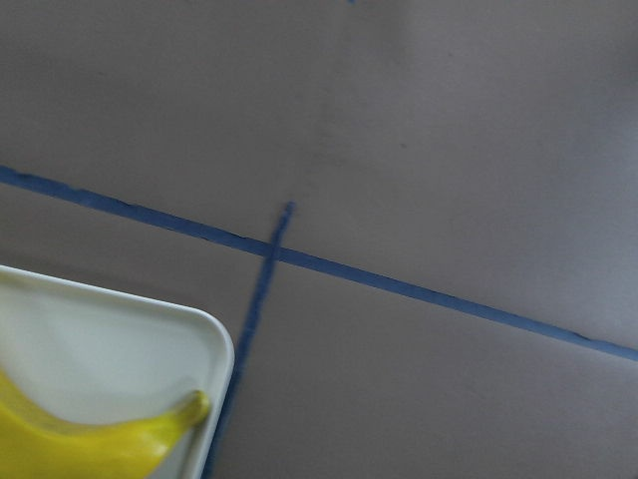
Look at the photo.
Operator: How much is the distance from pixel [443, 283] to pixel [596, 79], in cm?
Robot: The direct distance between pixel [443, 283] and pixel [596, 79] works out to 25.3 cm.
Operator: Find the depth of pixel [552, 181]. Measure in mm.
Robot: The range from the camera to pixel [552, 181] is 406 mm.
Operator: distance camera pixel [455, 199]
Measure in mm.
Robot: In this image, the depth of pixel [455, 199] is roughly 375 mm.
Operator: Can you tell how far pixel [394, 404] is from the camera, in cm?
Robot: In camera coordinates, pixel [394, 404] has a depth of 34.6 cm.
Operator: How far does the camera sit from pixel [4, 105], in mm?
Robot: Along the camera's viewing axis, pixel [4, 105] is 286 mm out.
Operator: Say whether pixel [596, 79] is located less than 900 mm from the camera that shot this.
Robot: yes
